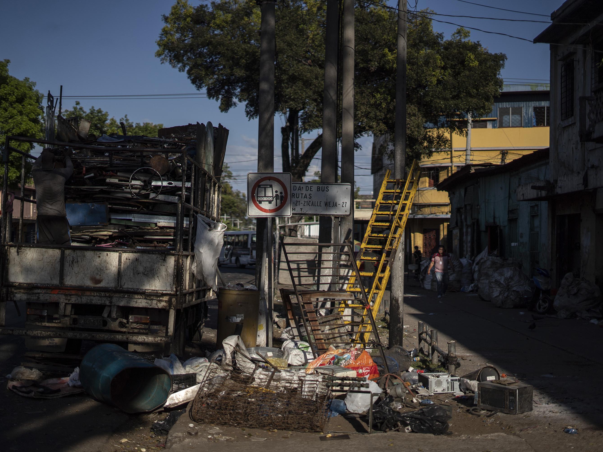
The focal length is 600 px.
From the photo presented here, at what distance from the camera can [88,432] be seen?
533 centimetres

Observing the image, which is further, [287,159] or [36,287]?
[287,159]

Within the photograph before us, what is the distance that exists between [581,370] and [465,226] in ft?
68.9

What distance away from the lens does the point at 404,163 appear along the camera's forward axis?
35.1 feet

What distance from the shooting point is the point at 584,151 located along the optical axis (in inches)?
586

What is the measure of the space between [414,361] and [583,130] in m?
8.56

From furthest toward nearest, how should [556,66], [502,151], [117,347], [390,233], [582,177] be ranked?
[502,151] → [556,66] → [582,177] → [390,233] → [117,347]

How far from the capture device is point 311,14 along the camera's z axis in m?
22.6

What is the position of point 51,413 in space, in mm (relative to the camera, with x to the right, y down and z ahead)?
(-2424, 1824, 5822)

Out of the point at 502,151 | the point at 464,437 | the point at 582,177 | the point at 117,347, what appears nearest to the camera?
the point at 464,437

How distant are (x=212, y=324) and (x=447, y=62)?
14197 millimetres

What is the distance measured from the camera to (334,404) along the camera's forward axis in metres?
6.04

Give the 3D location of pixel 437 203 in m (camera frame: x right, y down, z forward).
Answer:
(9.44, -1.54, 41.85)

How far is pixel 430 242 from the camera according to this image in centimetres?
4263

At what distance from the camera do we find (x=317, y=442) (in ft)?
16.9

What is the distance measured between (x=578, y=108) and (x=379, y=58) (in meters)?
8.33

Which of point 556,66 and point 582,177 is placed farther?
point 556,66

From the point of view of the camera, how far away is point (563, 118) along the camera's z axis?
16.3m

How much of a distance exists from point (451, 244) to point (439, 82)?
13.0m

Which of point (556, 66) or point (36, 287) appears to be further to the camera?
point (556, 66)

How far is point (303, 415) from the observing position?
18.0 ft

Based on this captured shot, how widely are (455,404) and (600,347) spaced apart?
4597mm

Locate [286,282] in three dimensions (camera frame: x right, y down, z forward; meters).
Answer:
(-0.52, 1.92, 20.34)
